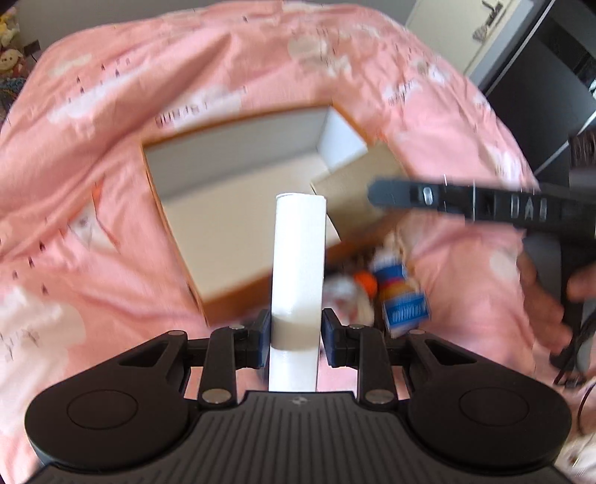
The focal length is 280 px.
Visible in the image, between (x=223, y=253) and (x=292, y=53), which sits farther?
(x=292, y=53)

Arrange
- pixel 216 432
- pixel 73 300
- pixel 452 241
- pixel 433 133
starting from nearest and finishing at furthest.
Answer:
1. pixel 216 432
2. pixel 73 300
3. pixel 452 241
4. pixel 433 133

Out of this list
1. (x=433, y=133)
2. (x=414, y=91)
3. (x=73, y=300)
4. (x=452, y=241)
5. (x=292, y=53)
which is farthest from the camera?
(x=414, y=91)

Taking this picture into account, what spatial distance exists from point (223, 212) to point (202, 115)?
0.186 meters

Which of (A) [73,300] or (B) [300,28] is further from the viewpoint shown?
(B) [300,28]

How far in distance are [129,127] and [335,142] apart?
0.362 m

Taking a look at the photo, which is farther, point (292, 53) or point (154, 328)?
point (292, 53)

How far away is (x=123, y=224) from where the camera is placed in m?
0.337

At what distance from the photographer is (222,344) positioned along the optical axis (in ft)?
0.282

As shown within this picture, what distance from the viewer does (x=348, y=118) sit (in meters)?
0.383

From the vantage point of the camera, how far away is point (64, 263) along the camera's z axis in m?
0.278

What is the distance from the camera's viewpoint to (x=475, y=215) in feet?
0.364

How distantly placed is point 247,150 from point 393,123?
38.0 cm

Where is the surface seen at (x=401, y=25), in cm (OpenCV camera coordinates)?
(52.9, -114.3, 100.5)

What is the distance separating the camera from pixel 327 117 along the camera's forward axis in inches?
16.48

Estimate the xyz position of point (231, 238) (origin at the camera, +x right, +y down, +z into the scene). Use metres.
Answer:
(-0.093, -0.014, 0.379)

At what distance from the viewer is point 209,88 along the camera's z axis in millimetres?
433

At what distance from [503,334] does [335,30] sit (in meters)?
0.986

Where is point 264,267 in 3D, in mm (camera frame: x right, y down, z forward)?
(-46, 26, 371)

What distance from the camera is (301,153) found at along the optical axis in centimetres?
47.7

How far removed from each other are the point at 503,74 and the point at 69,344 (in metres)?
2.561

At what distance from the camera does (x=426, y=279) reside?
0.392 meters

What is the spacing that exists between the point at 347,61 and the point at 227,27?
344 millimetres
